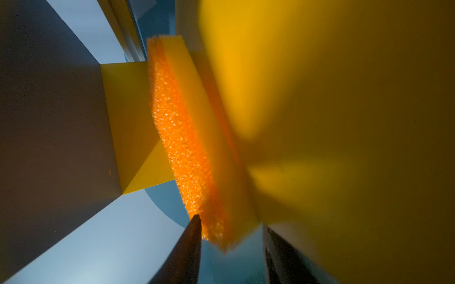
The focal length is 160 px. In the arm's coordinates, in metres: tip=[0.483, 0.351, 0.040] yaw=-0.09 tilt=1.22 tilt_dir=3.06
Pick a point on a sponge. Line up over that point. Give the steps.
Sponge: pixel (211, 179)
Spot straight below the gripper: (226, 222)
Gap right in the picture ~ -0.004 m
Gap up in the picture ~ 0.031 m
Picture right, in the arm's axes = (cos(yaw), sin(yaw)) = (cos(-0.09), sin(-0.09)) = (0.996, -0.090)
Picture up, in the arm's axes = (-sin(yaw), cos(yaw)) = (0.090, 0.996)
Move = gap right * picture right + gap up * picture up = -0.004 * (0.996, -0.090) + 0.031 * (0.090, 0.996) = (-0.001, 0.031) m
Goal = tip + move = (0.483, 0.351) + (-0.001, 0.031) = (0.482, 0.382) m
Length of the move = sqrt((-0.001)**2 + 0.031**2) = 0.031 m
Lined up before moving (within 0.02 m)? 0.031 >= 0.02, so no
